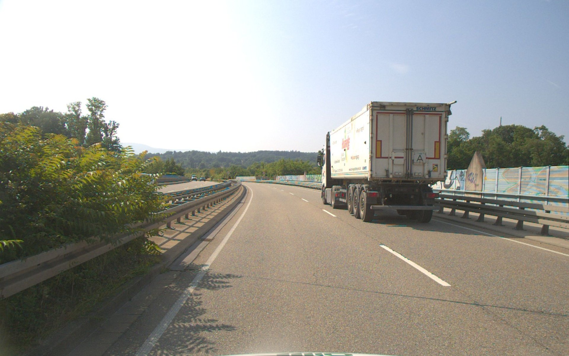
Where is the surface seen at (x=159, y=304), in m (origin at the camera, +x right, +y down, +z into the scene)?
(-1.56, 1.49, 5.76)

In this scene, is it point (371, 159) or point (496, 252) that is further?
point (371, 159)

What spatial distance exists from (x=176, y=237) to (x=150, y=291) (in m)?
4.62

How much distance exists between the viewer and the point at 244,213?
19.4 meters

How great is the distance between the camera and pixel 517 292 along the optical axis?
6581mm

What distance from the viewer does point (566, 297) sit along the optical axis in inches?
247

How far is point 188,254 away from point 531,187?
15.5 metres

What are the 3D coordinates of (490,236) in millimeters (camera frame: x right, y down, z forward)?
(5405, 1574, 12884)

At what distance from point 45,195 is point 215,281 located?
9.37 ft

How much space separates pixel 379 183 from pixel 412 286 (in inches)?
401

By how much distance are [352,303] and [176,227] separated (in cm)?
786

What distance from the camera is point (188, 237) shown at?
11.1 metres

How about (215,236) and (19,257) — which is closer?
(19,257)

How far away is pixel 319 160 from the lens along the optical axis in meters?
27.7

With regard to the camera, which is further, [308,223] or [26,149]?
[308,223]

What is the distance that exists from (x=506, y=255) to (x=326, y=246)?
3.70 m

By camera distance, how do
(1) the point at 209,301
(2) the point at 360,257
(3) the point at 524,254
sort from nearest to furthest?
(1) the point at 209,301 → (2) the point at 360,257 → (3) the point at 524,254

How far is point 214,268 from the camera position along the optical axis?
7993 millimetres

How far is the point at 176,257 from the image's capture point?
865cm

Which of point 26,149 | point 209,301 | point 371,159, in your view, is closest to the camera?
point 26,149

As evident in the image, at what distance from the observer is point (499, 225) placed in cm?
1569

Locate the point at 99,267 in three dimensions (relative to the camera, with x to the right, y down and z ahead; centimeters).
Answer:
(-254, 118, 640)

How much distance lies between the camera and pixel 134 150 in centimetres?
790
